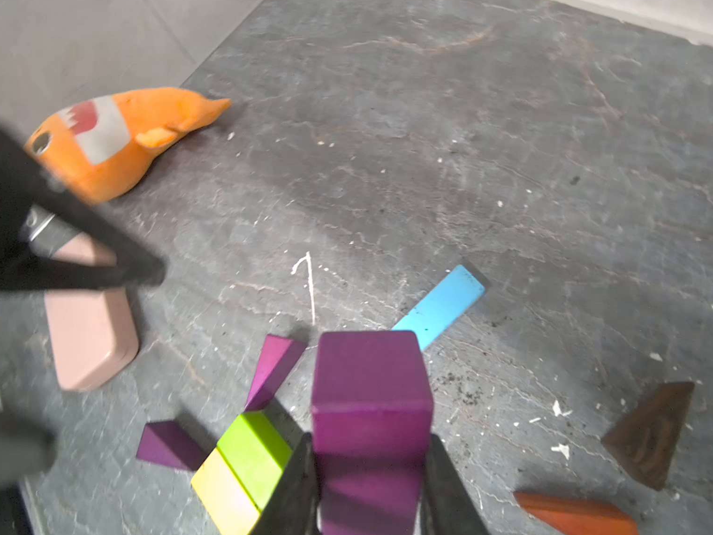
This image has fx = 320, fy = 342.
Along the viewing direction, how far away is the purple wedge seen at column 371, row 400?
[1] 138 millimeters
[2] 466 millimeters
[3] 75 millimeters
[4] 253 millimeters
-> [3] 75 millimeters
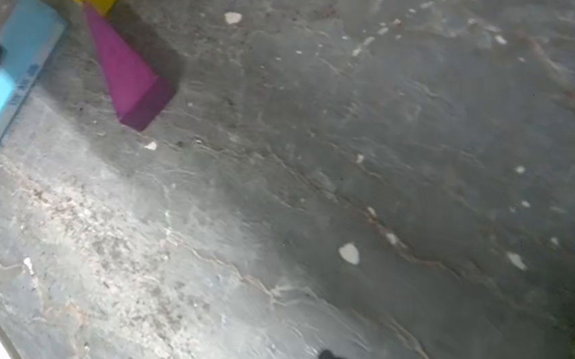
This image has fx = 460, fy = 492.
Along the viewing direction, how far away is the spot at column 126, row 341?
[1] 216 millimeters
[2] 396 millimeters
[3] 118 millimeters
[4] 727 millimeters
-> [1] 216 millimeters
